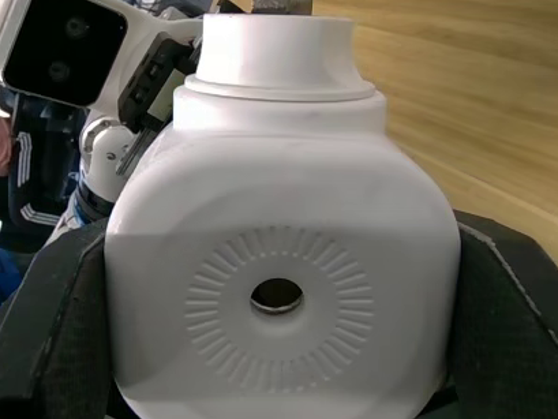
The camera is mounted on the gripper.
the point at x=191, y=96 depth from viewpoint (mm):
87
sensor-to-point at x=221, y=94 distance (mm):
83
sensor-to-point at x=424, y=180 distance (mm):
82
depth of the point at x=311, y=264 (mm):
83
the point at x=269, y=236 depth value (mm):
81
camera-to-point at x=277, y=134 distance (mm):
82
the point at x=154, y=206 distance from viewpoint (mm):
78
